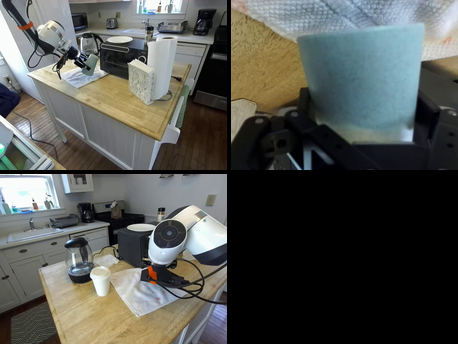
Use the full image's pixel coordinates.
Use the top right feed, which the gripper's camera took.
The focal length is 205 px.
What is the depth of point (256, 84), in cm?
35.4
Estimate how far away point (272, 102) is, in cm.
45.7
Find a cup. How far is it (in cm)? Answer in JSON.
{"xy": [365, 77], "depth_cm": 11.6}
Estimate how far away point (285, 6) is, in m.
0.17
